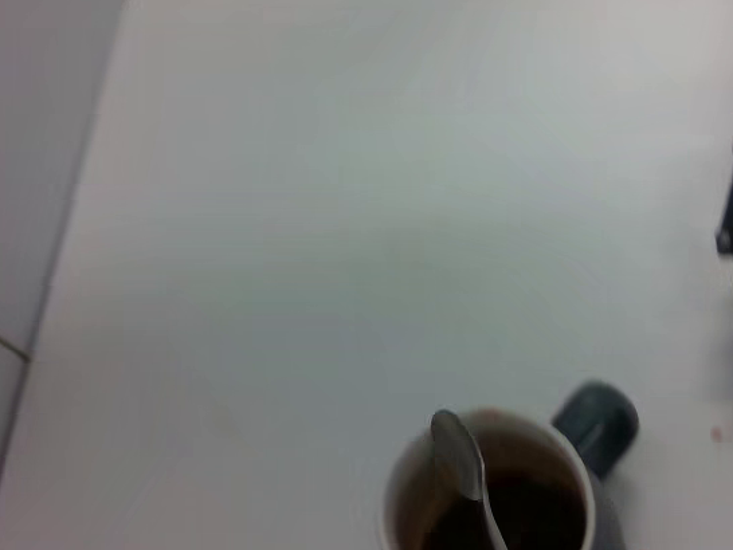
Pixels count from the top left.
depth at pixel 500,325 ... 43.1cm
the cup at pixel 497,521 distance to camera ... 36.5cm
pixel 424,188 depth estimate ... 49.9cm
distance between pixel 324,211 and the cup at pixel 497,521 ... 22.7cm
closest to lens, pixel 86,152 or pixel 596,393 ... Pixel 596,393
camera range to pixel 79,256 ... 55.9cm
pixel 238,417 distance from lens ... 44.9cm
